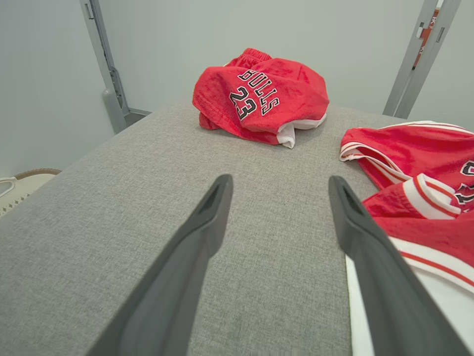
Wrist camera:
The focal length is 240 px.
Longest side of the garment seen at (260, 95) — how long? I'd guess 17.0 cm.
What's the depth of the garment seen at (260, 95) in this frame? The camera is 29.7 cm from the garment seen at (260, 95).
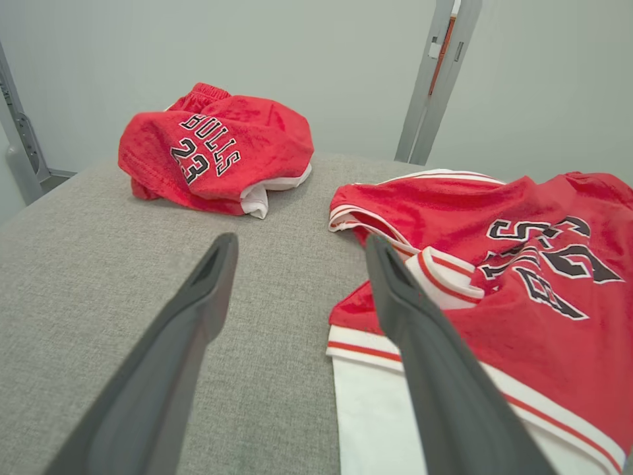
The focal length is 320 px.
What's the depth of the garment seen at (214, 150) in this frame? The camera is 28.6 cm from the garment seen at (214, 150).
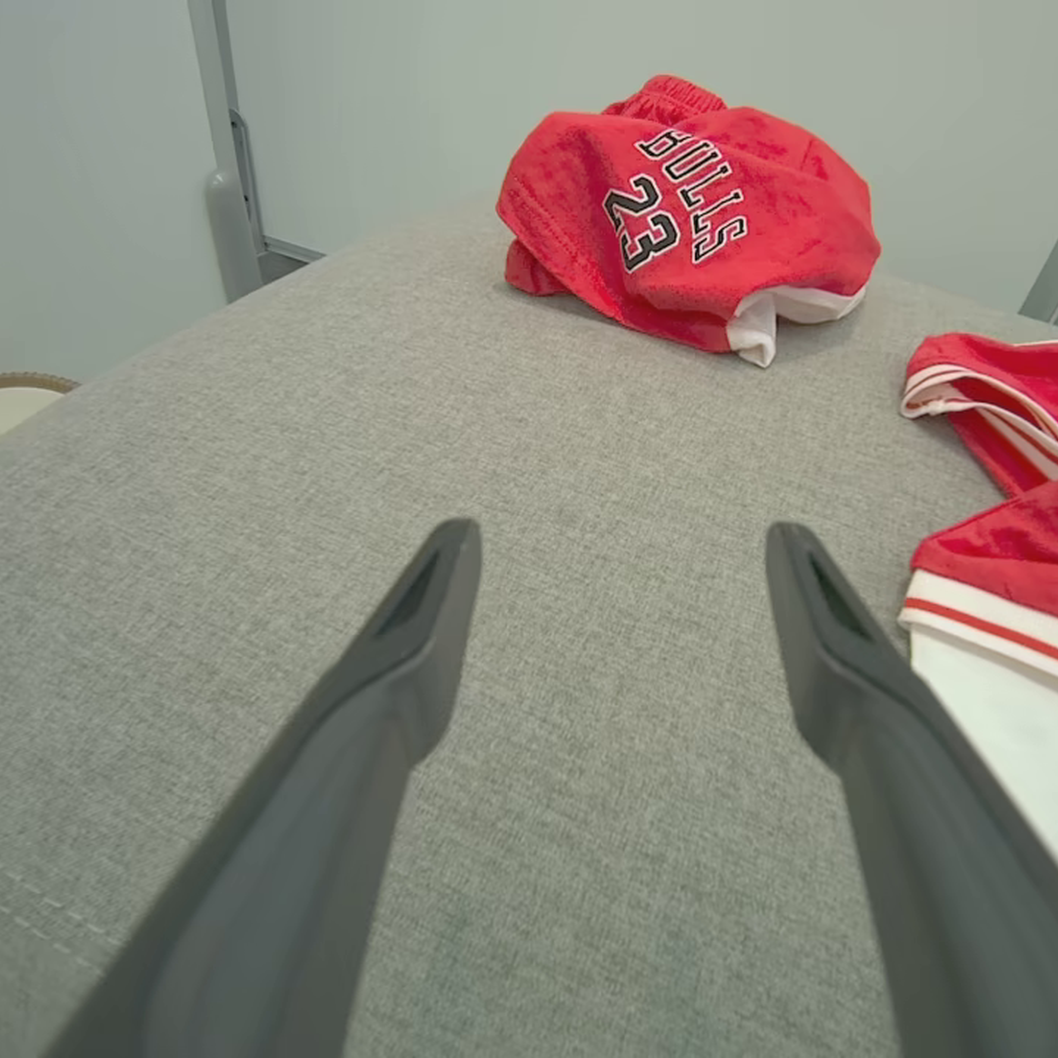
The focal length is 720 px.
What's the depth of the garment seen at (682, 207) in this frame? The camera is 31.0 cm from the garment seen at (682, 207).
